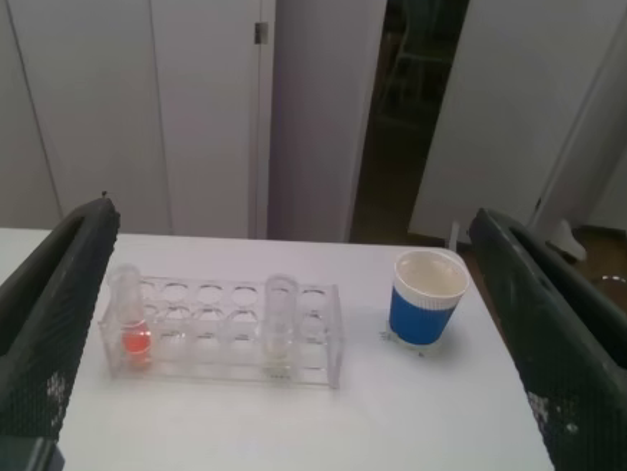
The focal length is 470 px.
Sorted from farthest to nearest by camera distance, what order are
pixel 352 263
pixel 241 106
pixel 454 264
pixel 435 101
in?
1. pixel 435 101
2. pixel 241 106
3. pixel 352 263
4. pixel 454 264

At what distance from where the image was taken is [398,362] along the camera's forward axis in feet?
1.709

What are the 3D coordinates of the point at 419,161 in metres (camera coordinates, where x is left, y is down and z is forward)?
(-0.540, -0.382, 2.495)

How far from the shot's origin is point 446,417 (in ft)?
1.546

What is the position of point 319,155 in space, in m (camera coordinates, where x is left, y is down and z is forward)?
(-0.013, -0.227, 1.346)

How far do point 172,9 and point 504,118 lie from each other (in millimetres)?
1063

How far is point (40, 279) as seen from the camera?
8.7 centimetres

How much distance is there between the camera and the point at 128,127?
136.6cm

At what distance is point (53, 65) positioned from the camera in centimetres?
126.4

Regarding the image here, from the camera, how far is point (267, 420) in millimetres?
446

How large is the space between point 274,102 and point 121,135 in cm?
49.3

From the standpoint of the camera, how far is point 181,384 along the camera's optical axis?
18.34 inches

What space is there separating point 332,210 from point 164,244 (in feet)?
2.718

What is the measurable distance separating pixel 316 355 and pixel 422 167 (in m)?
2.096

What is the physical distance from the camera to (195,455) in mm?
408

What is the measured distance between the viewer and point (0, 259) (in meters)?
0.589

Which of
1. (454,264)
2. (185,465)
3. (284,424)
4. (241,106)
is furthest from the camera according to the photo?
(241,106)

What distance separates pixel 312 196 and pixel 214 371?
0.988 meters

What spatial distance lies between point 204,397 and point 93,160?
1.218 m

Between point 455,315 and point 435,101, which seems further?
point 435,101

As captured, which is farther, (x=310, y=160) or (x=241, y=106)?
(x=310, y=160)

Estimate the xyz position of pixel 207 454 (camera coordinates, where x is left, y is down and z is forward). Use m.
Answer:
(0.096, 0.199, 0.411)

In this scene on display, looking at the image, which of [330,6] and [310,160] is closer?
[330,6]
